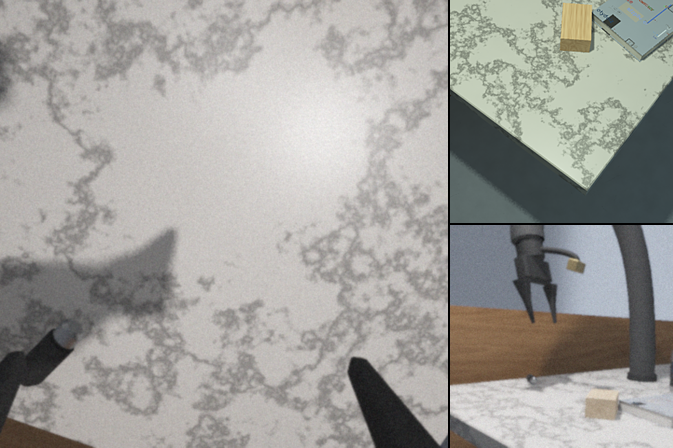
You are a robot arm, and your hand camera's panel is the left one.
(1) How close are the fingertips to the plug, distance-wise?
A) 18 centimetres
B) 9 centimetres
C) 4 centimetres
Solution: A
